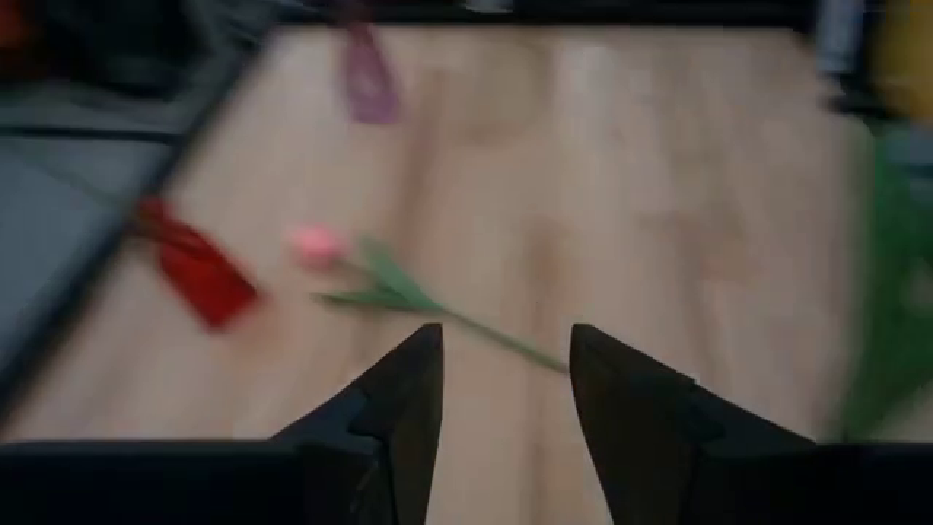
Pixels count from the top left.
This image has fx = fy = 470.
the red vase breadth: 4.4cm
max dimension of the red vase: 11.2cm
